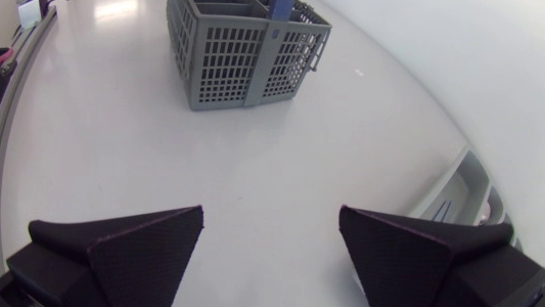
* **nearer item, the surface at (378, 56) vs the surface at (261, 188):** the surface at (261, 188)
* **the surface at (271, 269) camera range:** 7in
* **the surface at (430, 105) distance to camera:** 19in
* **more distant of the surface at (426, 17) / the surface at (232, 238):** the surface at (426, 17)
